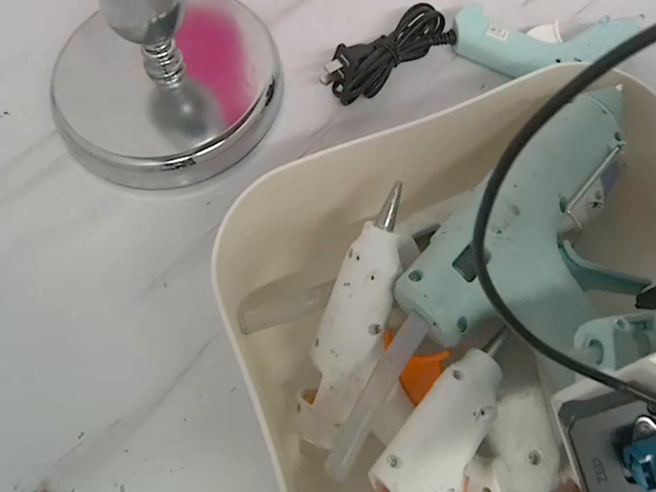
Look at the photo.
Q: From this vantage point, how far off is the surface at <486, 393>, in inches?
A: ~11.0 in.
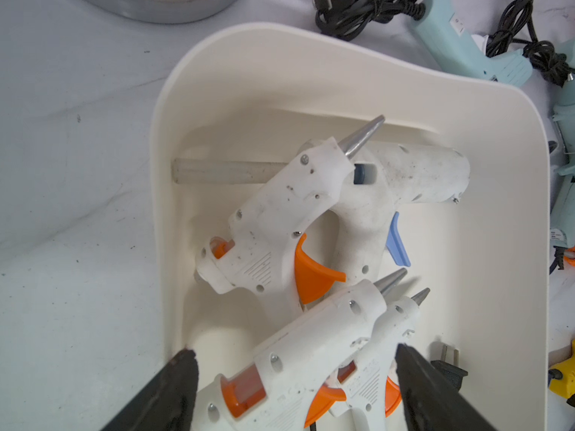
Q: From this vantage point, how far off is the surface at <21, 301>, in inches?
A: ~5.2 in.
